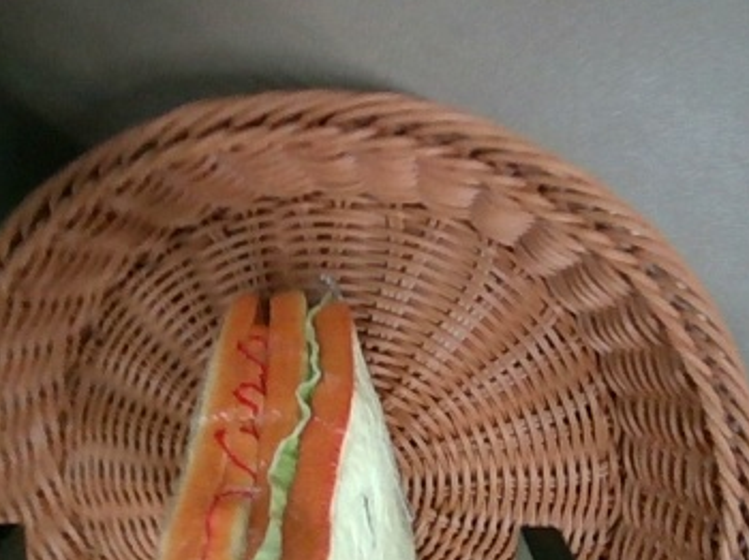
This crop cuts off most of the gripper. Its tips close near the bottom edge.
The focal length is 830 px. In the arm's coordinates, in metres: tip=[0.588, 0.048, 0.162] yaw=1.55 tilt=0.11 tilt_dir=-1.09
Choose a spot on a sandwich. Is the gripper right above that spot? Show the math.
Sandwich: pixel (281, 499)
Where the gripper would land: (330, 369)
Offset right in the picture ≈ -0.010 m
Offset up in the picture ≈ -0.024 m
Picture right, in the arm's axes = (cos(yaw), sin(yaw)) = (cos(1.55), sin(1.55)) = (0.021, 1.000)
Picture up, in the arm's axes = (-sin(yaw), cos(yaw)) = (-1.000, 0.021)
Move = offset right × picture right + offset up × picture up = -0.010 × (0.021, 1.000) + (-0.024) × (-1.000, 0.021) = (0.024, -0.011) m
New position = tip + move = (0.588, 0.048) + (0.024, -0.011) = (0.612, 0.037) m
Length of the move = √(0.024² + (-0.011)²) = 0.026 m
Lined up (within 0.02 m)? 0.026 ≥ 0.02, so no
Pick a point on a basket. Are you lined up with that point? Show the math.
Basket: pixel (570, 306)
Where the gripper would land: (330, 369)
Offset right in the picture ≈ 0.081 m
Offset up in the picture ≈ 0.011 m
Picture right, in the arm's axes = (cos(yaw), sin(yaw)) = (cos(1.55), sin(1.55)) = (0.021, 1.000)
Picture up, in the arm's axes = (-sin(yaw), cos(yaw)) = (-1.000, 0.021)
Move = offset right × picture right + offset up × picture up = 0.081 × (0.021, 1.000) + 0.011 × (-1.000, 0.021) = (-0.009, 0.081) m
New position = tip + move = (0.588, 0.048) + (-0.009, 0.081) = (0.579, 0.129) m
Length of the move = √((-0.009)² + 0.081²) = 0.081 m
Lined up (within 0.02 m)? 0.081 ≥ 0.02, so no
